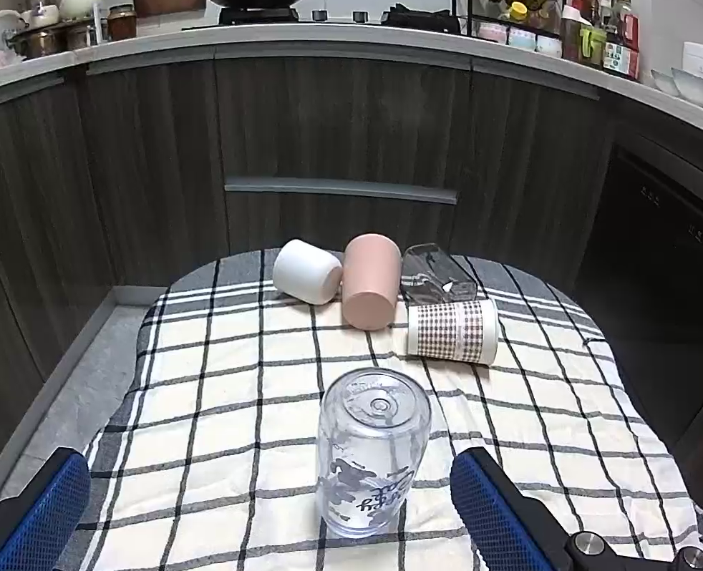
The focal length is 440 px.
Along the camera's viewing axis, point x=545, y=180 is 1068 millimeters out.
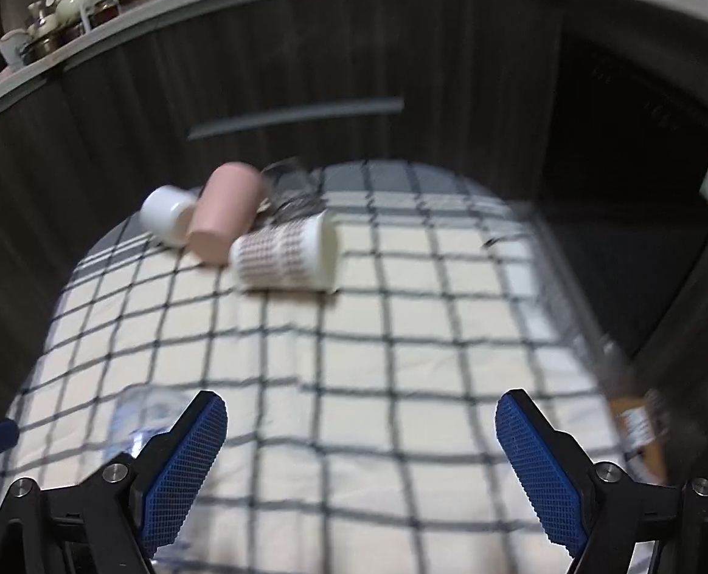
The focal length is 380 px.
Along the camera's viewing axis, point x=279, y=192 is 381 millimeters out.
